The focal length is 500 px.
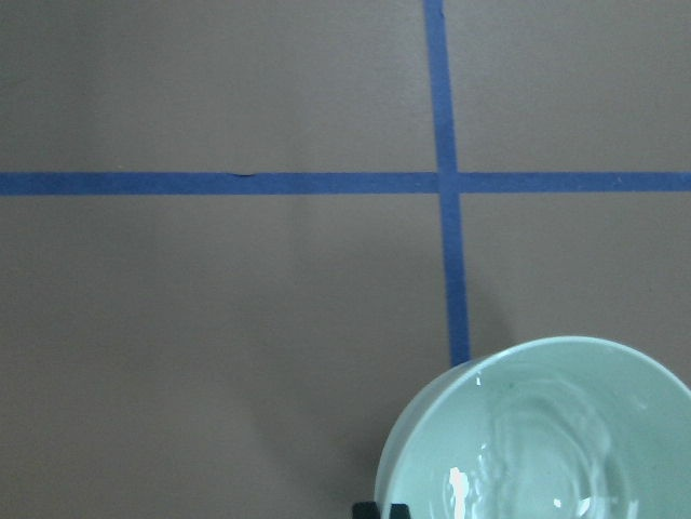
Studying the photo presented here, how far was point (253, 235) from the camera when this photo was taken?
22.4 centimetres

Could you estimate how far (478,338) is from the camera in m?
0.234

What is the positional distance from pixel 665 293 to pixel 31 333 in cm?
29.2

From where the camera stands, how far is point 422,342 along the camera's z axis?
0.755 feet

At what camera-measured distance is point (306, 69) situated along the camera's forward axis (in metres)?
0.231

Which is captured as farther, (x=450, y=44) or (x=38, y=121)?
(x=450, y=44)

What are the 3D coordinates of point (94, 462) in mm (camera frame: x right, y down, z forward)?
(-106, 85, 212)

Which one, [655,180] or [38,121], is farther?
[655,180]

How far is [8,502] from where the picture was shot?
207 mm

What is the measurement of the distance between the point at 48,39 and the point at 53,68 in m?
0.013

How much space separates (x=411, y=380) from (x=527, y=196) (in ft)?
0.338

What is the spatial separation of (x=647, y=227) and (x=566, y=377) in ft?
0.303

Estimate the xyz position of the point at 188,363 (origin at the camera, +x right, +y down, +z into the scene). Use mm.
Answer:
(-68, 44, 218)

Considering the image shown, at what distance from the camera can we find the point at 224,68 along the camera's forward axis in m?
0.227

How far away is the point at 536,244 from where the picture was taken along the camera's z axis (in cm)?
23.9

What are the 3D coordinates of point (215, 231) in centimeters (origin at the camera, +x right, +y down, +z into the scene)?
(-5.8, -1.3, 22.3)

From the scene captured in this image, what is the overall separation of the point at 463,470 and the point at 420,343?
57 millimetres

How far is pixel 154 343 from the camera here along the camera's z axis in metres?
0.217

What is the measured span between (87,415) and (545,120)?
0.248 meters

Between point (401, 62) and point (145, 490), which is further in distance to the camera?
point (401, 62)

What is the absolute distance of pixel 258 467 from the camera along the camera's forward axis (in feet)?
0.719
